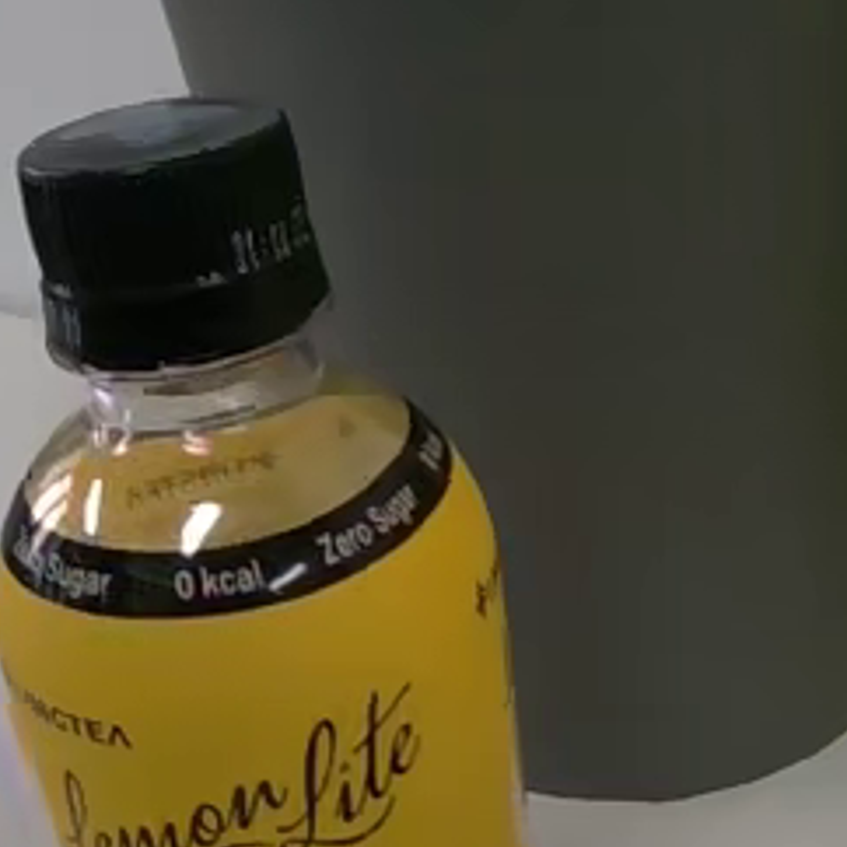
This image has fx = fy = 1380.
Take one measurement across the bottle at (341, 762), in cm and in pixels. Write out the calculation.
True size ≈ 5.8 cm
Opposite edges: (46, 795), (512, 744)
Size in pixels = √((512 - 46)² + (795 - 744)²) = 469 px
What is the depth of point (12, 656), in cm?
15.8
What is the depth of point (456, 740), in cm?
16.3
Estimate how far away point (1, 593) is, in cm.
15.8
